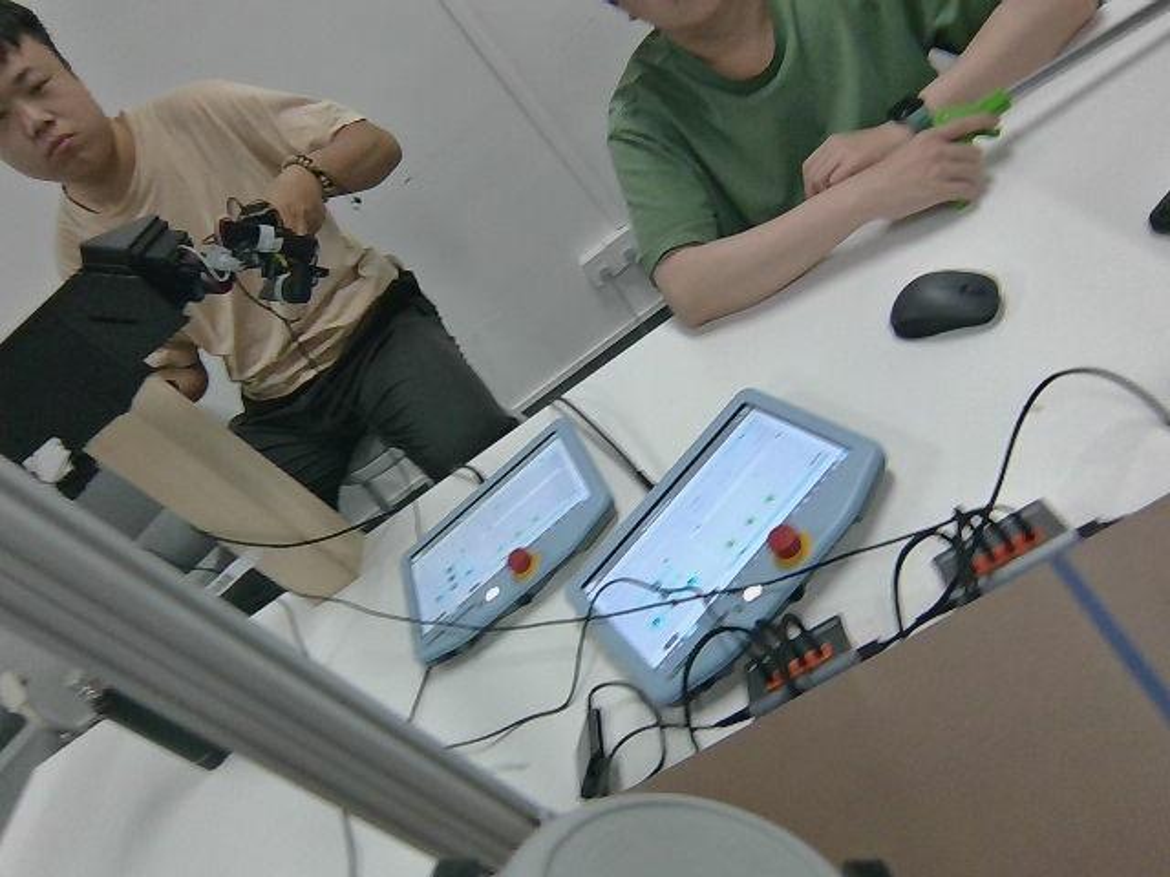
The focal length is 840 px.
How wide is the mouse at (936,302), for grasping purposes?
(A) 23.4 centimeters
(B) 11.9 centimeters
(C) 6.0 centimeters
(C) 6.0 centimeters
